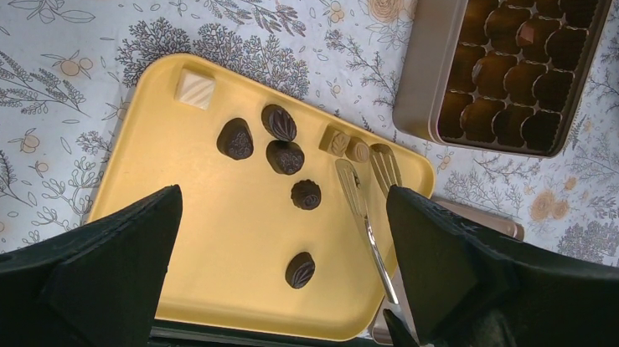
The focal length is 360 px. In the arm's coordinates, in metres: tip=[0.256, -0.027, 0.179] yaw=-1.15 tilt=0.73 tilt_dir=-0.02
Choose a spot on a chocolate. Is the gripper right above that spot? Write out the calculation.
Chocolate: at (234, 142)
Going straight down, the gripper lands at: (216, 130)
Gap right in the picture ≈ 0.012 m
Gap up in the picture ≈ -0.008 m
Picture right, in the arm's axes = (cos(yaw), sin(yaw)) = (cos(-1.15), sin(-1.15)) = (0.408, -0.913)
Picture up, in the arm's axes = (-sin(yaw), cos(yaw)) = (0.913, 0.408)
Move = gap right * picture right + gap up * picture up = 0.012 * (0.408, -0.913) + (-0.008) * (0.913, 0.408) = (-0.002, -0.014) m
New position = tip + move = (0.256, -0.027) + (-0.002, -0.014) = (0.254, -0.041) m
Distance to move = sqrt((-0.002)^2 + (-0.014)^2) = 0.014 m
Lined up (within 0.02 m)? 0.014 < 0.02, so yes
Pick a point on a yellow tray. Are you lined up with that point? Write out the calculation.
Yellow tray: at (246, 230)
Going straight down, the gripper lands at: (216, 130)
Gap right in the picture ≈ 0.024 m
Gap up in the picture ≈ -0.095 m
Picture right, in the arm's axes = (cos(yaw), sin(yaw)) = (cos(-1.15), sin(-1.15)) = (0.408, -0.913)
Picture up, in the arm's axes = (-sin(yaw), cos(yaw)) = (0.913, 0.408)
Move = gap right * picture right + gap up * picture up = 0.024 * (0.408, -0.913) + (-0.095) * (0.913, 0.408) = (-0.077, -0.061) m
New position = tip + move = (0.256, -0.027) + (-0.077, -0.061) = (0.179, -0.088) m
Distance to move = sqrt((-0.077)^2 + (-0.061)^2) = 0.098 m
Lined up (within 0.02 m)? 0.098 >= 0.02, so no
